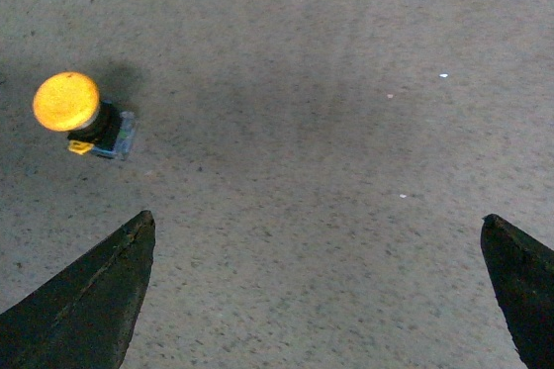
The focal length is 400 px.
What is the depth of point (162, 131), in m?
0.306
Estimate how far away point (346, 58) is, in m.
0.329
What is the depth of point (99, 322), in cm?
7.4
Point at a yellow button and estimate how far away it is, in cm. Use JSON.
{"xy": [66, 99], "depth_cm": 23.6}
